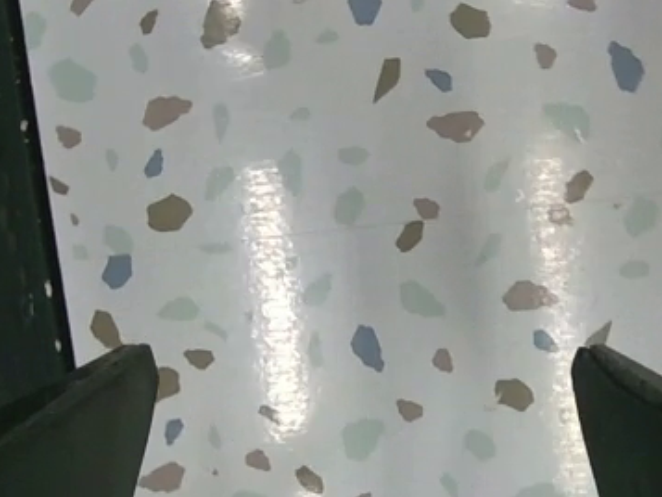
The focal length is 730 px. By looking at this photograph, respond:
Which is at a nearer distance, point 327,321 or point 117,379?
point 117,379

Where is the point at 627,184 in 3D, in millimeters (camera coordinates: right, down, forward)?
(113, -24, 274)

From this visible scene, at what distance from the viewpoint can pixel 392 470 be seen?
29.4 cm

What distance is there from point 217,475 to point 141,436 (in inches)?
6.77

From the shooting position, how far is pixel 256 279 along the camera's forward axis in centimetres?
29.6

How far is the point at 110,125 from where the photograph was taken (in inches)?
11.80

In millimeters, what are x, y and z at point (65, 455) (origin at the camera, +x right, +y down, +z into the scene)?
(-39, 30, 108)

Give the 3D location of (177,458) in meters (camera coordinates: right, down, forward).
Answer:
(-0.064, 0.088, 0.306)

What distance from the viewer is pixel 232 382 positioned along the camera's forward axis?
30.0cm

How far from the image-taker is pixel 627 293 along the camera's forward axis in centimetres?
27.6

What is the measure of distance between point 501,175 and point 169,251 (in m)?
0.136

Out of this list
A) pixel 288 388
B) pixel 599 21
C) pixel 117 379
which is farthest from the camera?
pixel 288 388

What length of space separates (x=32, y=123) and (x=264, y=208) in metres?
0.101

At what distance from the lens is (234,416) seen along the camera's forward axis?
301 millimetres

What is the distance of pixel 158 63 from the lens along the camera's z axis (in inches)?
11.62

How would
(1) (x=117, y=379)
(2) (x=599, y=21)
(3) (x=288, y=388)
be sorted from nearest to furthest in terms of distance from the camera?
(1) (x=117, y=379), (2) (x=599, y=21), (3) (x=288, y=388)

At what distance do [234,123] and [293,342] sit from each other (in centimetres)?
9.0

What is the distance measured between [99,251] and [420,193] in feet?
0.436

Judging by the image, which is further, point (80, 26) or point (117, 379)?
point (80, 26)

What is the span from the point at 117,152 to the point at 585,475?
22.8 centimetres

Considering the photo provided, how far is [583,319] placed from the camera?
0.916 ft

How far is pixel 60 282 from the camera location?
12.06 inches

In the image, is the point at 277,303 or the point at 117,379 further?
the point at 277,303
